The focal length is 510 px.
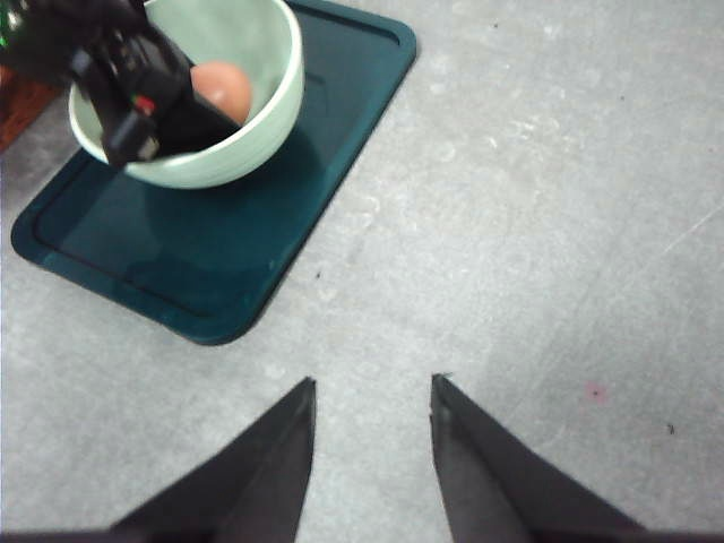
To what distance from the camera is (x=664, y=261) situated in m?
0.290

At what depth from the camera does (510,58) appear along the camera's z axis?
1.204 feet

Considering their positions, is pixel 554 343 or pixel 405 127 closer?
pixel 554 343

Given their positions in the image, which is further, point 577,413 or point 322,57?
point 322,57

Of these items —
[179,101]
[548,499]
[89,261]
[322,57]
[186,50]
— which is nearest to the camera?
[548,499]

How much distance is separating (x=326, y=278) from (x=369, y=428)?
0.086 m

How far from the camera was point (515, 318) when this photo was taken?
277 millimetres

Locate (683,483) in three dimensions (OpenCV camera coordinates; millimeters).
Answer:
(144, 99, 237)

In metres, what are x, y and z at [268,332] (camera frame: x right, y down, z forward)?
(-0.056, 0.034, 0.277)

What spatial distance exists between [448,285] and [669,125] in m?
0.189

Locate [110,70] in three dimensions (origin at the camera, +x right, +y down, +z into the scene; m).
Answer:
(-0.112, -0.086, 0.221)

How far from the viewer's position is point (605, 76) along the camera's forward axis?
0.356 metres

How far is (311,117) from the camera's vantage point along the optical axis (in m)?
0.342

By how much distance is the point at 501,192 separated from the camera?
314 mm

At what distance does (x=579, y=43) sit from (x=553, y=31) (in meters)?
0.021

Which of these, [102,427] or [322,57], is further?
[322,57]

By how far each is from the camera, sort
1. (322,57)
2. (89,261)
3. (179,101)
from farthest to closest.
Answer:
(322,57) → (89,261) → (179,101)

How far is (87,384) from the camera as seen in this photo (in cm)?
26.7

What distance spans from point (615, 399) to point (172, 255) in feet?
0.821

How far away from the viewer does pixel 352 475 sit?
0.797ft

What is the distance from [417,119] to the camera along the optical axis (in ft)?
1.126

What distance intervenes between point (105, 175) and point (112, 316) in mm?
97
